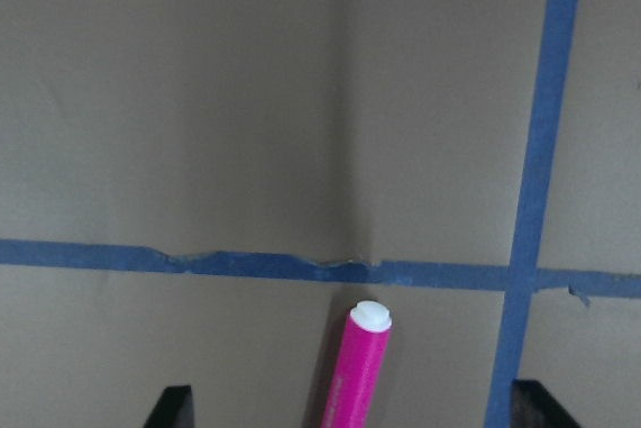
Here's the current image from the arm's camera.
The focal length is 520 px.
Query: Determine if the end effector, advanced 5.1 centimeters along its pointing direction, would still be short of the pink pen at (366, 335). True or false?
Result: false
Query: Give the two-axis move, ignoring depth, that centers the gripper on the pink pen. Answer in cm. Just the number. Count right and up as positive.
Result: +0.8, +0.9
